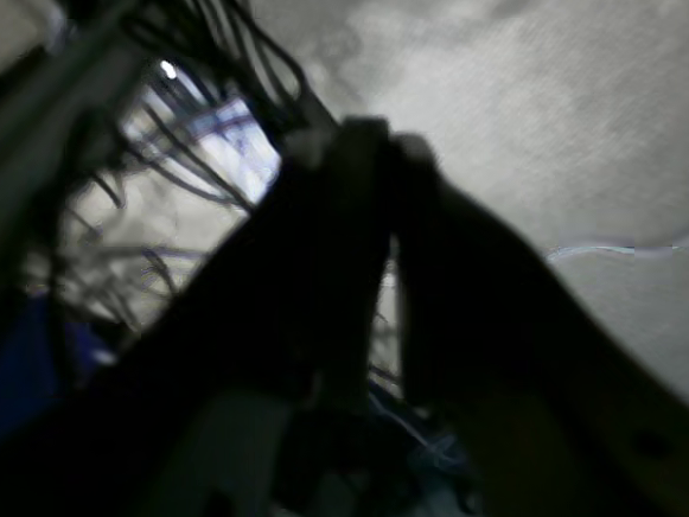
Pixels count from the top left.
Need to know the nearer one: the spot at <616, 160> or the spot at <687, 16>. the spot at <687, 16>
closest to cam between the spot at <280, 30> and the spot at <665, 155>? the spot at <280, 30>
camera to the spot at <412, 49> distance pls about 66 centimetres
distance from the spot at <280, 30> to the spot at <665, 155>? about 47 centimetres
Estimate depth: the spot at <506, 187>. about 77 centimetres
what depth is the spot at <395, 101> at about 70 centimetres
